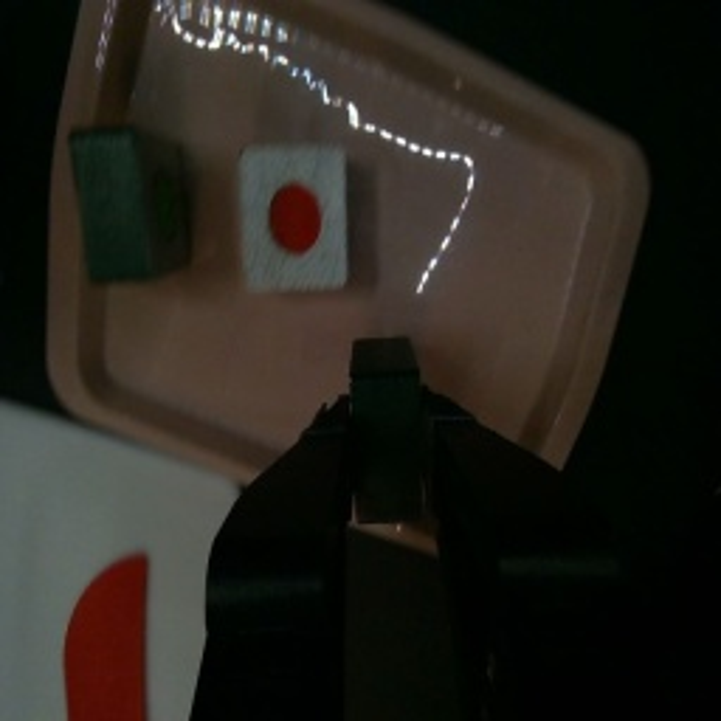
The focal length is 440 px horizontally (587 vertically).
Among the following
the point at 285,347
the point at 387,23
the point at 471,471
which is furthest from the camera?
the point at 285,347

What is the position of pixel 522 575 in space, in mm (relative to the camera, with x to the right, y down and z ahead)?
(26, 26, 71)

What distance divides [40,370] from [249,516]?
0.161 m

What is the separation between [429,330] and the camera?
18.7 centimetres

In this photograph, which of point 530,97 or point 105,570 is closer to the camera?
point 530,97

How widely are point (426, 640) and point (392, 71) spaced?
0.197 metres

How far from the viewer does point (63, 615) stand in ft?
0.700

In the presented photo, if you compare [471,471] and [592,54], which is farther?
[592,54]

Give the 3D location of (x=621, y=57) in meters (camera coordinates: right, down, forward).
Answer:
(0.099, -0.087, 0.167)

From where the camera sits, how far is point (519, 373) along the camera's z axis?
0.627 feet

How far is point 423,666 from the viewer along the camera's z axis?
22.4 centimetres

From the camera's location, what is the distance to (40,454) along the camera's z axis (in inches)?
7.75

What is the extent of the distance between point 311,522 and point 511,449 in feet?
0.154

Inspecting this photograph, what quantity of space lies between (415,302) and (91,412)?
0.463ft

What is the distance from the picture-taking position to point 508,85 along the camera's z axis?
16.3cm

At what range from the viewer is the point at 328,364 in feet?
0.620

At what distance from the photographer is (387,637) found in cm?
22.3

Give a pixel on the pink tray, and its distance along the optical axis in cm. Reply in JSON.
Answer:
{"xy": [536, 311], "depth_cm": 18.6}
